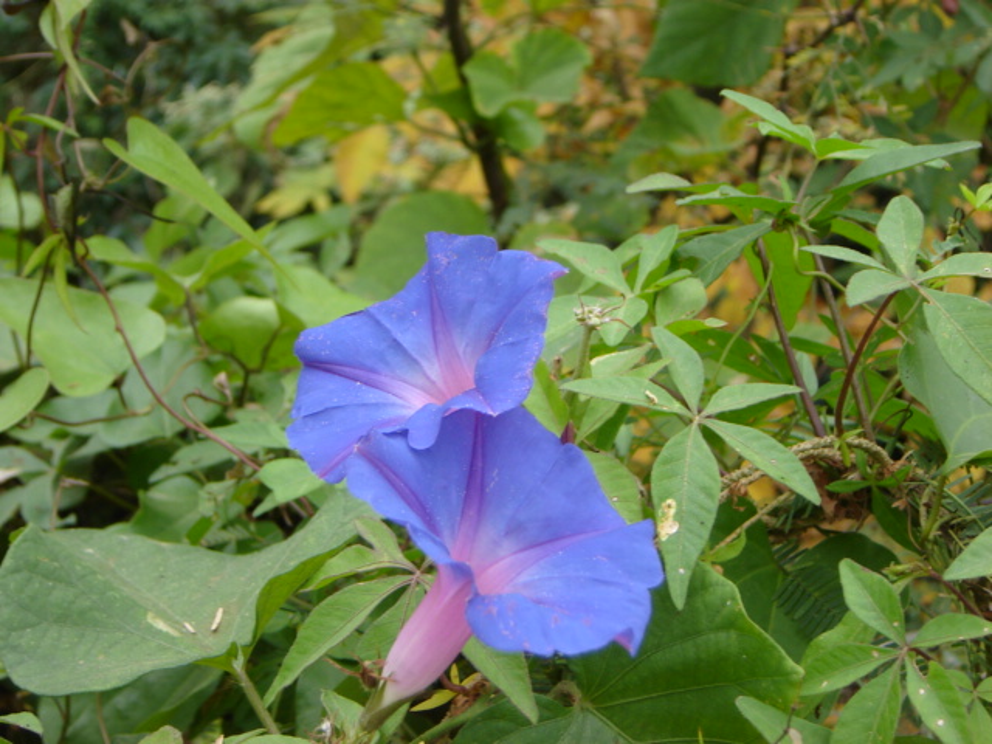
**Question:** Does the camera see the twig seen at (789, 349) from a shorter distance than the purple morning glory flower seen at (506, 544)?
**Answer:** No.

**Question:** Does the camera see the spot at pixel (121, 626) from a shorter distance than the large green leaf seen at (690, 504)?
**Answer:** No.

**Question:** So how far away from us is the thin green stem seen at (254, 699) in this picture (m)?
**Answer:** Approximately 0.381 metres.

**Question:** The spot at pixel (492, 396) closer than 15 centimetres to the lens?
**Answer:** No.

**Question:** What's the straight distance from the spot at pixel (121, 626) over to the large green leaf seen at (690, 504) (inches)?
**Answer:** Approximately 6.3 inches.

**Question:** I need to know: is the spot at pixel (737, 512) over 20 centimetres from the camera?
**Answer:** Yes.

